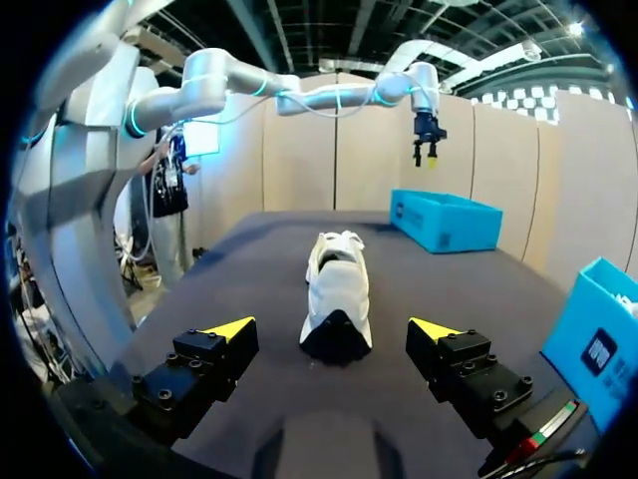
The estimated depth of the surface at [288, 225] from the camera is 79.6 centimeters.
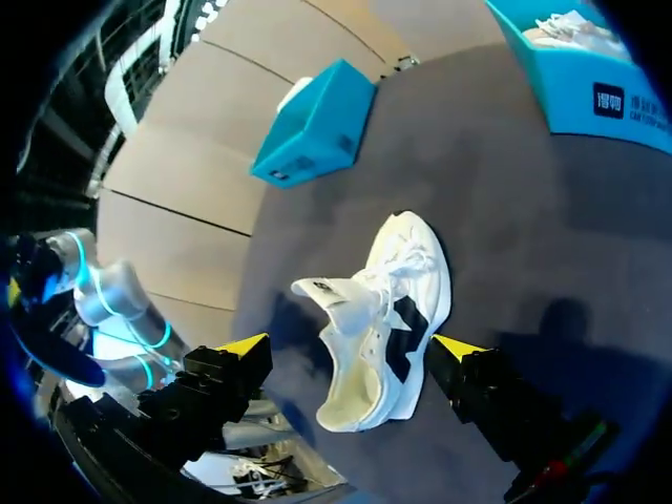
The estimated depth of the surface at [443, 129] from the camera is 31.5 centimeters.
